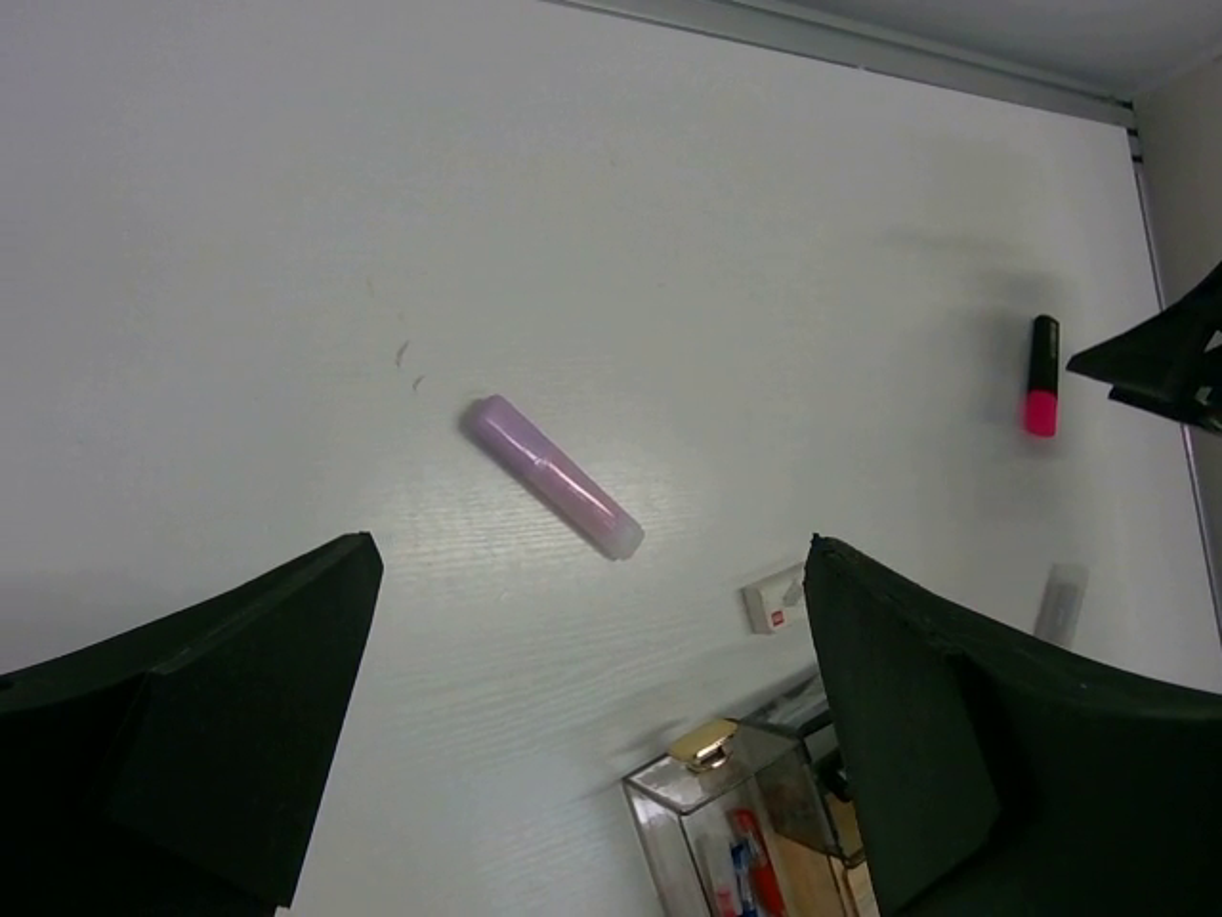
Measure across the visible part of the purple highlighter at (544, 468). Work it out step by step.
True size: about 12.1 cm
Edges: (475, 405), (634, 551)
Size in pixels = sqrt((634 - 475)^2 + (551 - 405)^2) = 216 px
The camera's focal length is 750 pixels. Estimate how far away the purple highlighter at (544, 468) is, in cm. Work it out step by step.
Distance = focal length * true size / size in pixels = 750 * 12.1 / 216 = 42.0 cm
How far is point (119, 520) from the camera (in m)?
0.321
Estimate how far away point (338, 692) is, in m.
0.130
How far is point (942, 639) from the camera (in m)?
0.089
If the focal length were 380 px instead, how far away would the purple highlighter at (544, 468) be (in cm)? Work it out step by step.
Distance = focal length * true size / size in pixels = 380 * 12.1 / 216 = 21.3 cm
